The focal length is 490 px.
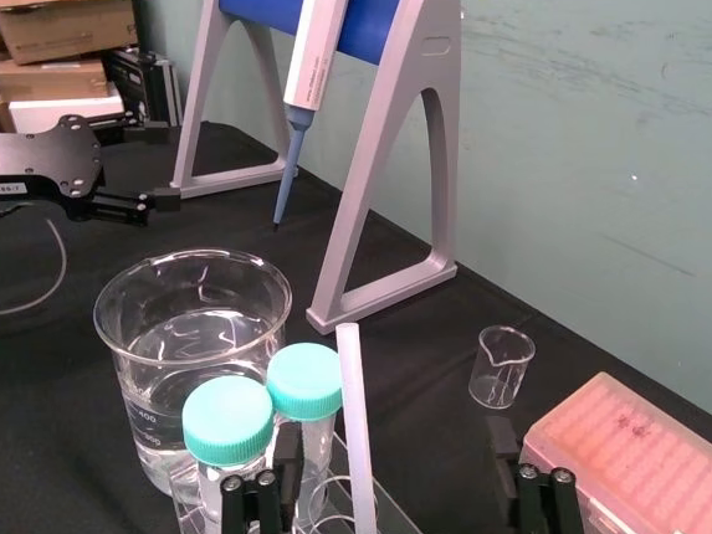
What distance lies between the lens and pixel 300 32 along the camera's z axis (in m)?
0.355

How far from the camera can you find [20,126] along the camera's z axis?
151.7cm

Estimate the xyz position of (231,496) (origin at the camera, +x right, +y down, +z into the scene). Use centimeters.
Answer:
(-3.7, 6.9, 14.6)

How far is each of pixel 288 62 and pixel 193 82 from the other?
1.978 ft

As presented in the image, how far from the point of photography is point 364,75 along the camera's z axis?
2.991 feet

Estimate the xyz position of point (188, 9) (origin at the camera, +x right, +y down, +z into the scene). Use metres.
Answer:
(-0.476, -0.733, 1.387)

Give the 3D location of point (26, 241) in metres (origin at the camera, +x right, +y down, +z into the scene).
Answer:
(-0.326, -0.025, 0.485)

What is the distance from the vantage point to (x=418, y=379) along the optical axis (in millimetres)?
377

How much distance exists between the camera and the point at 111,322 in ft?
0.776

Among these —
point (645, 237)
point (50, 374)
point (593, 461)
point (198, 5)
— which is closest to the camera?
point (593, 461)

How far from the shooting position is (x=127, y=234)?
0.511 meters

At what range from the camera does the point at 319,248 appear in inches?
20.24

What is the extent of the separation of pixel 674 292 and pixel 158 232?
0.620 metres

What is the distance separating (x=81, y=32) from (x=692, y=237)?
1739 mm

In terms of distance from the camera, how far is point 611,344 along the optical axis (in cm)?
69.7

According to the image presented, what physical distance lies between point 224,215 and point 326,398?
1.318ft

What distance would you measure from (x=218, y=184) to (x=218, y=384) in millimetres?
444

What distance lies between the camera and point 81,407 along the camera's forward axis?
1.072 ft

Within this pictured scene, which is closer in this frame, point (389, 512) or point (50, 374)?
point (389, 512)

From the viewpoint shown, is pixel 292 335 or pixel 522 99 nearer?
pixel 292 335

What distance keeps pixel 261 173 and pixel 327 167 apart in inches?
18.56

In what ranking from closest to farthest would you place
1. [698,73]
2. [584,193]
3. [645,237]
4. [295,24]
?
[295,24] < [698,73] < [645,237] < [584,193]

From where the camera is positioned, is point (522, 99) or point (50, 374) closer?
point (50, 374)
